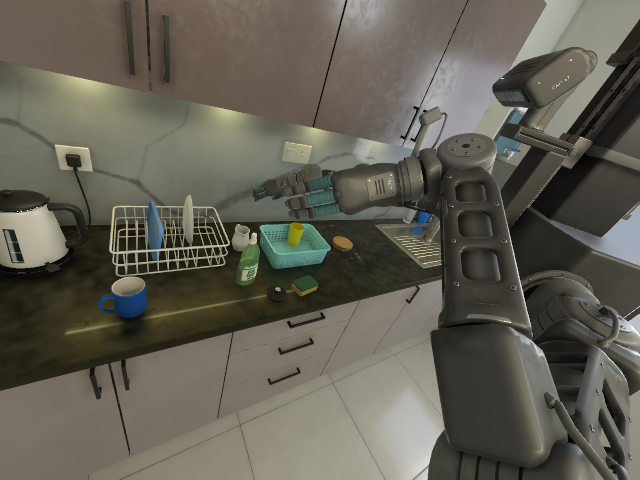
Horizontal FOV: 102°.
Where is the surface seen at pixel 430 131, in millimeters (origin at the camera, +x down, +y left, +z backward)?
(-490, -499, -1171)

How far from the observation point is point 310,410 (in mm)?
1514

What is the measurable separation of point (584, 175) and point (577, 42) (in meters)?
2.029

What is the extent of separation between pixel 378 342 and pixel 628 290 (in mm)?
1468

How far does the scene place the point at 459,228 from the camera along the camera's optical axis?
0.286 meters

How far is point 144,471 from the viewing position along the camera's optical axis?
111.9cm

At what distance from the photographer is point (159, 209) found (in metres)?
1.121

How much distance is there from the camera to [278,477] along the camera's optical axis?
1.229 m

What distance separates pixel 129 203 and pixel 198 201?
0.256 metres

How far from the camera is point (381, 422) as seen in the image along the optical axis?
1.575 metres

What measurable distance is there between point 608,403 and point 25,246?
1.243 metres

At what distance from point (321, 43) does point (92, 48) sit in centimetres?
54.4

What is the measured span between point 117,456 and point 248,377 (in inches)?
21.71

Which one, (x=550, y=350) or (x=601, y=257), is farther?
(x=601, y=257)

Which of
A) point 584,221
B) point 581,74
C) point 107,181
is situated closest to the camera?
point 581,74

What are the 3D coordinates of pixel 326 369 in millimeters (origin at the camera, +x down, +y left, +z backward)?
(787, -40, -1577)

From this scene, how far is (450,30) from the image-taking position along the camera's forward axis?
3.015 feet

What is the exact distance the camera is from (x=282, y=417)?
1.442 m

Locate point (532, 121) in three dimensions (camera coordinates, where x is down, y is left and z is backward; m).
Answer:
(-0.211, -0.378, -0.462)

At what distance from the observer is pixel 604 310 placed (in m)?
0.358

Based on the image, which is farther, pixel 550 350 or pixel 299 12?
pixel 299 12

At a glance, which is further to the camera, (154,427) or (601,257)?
(154,427)

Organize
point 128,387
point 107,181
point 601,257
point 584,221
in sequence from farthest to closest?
point 107,181 → point 128,387 → point 584,221 → point 601,257
